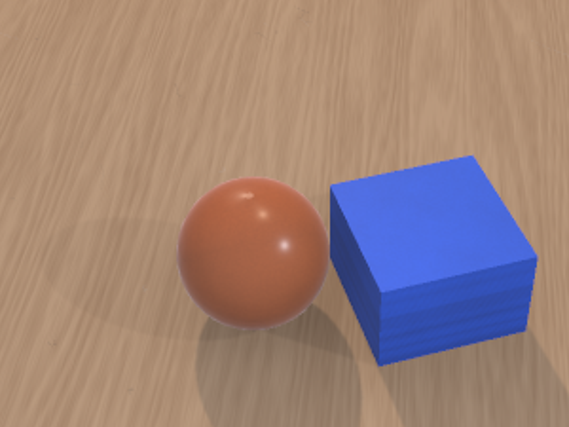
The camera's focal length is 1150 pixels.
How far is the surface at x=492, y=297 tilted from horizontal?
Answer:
90°
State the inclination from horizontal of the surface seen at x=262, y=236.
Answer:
35°
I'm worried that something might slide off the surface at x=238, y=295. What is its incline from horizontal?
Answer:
78°
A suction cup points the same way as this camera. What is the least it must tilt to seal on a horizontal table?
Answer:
48°
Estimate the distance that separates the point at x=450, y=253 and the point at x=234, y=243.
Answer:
5.8 cm
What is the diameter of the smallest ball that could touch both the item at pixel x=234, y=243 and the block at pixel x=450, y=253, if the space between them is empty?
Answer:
0.5 cm
